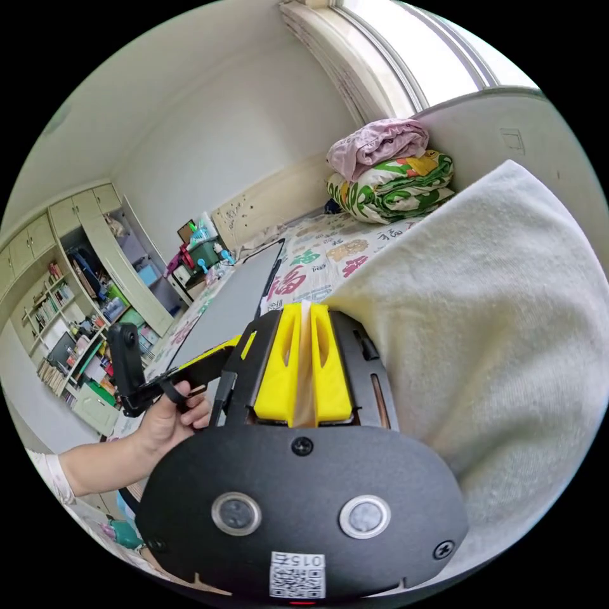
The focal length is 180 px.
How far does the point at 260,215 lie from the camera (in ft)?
8.534

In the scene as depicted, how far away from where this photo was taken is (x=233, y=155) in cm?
206.6

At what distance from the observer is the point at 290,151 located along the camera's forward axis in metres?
2.038

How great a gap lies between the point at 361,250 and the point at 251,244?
1901 mm

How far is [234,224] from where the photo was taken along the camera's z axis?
2.716 meters

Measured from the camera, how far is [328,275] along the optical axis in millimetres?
874

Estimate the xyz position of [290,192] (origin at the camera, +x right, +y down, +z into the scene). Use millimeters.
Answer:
(-184, -1787, 2389)

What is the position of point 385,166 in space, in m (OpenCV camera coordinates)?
(0.563, -0.985, 0.923)

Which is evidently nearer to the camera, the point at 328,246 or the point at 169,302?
the point at 328,246

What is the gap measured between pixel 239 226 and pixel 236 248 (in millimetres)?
517

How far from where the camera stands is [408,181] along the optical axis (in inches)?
35.65

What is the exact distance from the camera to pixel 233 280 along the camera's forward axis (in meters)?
1.632

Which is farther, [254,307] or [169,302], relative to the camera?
[169,302]

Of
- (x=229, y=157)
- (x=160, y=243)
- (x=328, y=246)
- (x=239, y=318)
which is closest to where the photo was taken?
(x=239, y=318)

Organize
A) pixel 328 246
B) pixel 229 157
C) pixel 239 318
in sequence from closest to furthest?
pixel 239 318 < pixel 328 246 < pixel 229 157

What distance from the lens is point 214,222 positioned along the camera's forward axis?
8.944ft

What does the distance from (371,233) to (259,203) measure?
2.167 m

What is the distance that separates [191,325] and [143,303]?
9.319 ft

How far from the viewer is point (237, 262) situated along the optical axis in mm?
2331

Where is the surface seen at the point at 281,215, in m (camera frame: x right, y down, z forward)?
(-0.338, -1.486, 2.575)

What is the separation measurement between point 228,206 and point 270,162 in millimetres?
997

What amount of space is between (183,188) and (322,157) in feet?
8.024

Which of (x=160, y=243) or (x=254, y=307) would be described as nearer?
(x=254, y=307)
